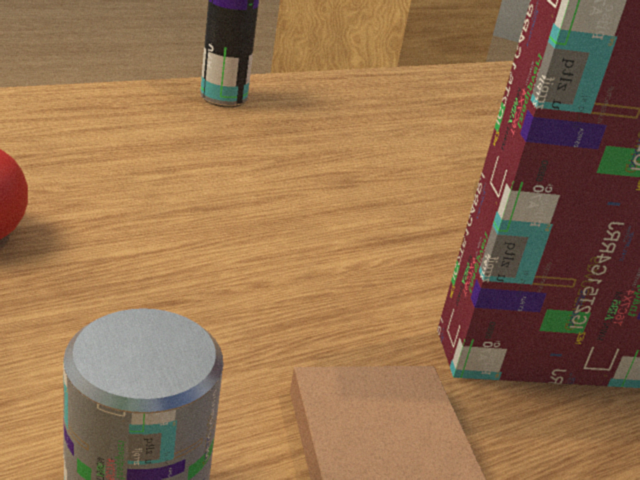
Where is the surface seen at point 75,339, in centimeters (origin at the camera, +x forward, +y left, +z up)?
(39.8, 11.5, -4.7)

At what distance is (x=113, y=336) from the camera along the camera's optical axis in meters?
0.403

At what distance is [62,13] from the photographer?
322.4 centimetres

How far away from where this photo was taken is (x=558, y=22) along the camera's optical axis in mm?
466

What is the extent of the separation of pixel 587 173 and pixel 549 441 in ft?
0.579

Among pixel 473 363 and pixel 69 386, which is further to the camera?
pixel 473 363

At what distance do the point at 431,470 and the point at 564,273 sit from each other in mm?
162

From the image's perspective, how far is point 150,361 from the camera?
392 millimetres

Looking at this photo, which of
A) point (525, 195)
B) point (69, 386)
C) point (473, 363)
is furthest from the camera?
point (473, 363)

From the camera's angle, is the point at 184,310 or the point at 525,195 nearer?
the point at 525,195

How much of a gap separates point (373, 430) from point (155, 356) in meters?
0.163

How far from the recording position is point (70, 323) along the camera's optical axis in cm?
57.8

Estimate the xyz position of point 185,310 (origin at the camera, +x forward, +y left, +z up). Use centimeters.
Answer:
(61.0, 9.7, -5.1)

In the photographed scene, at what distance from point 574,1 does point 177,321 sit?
27.0cm

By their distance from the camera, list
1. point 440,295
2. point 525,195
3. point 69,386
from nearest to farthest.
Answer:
point 69,386 → point 525,195 → point 440,295

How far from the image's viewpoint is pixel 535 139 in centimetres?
49.7

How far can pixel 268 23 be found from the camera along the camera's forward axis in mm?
3511

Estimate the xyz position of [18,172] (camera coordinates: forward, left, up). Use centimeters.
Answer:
(62.6, 22.3, 5.0)

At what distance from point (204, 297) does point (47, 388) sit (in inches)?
5.61

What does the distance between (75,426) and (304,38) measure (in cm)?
167.5

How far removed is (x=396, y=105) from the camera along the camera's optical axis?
3.337ft

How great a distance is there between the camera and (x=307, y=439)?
501 millimetres
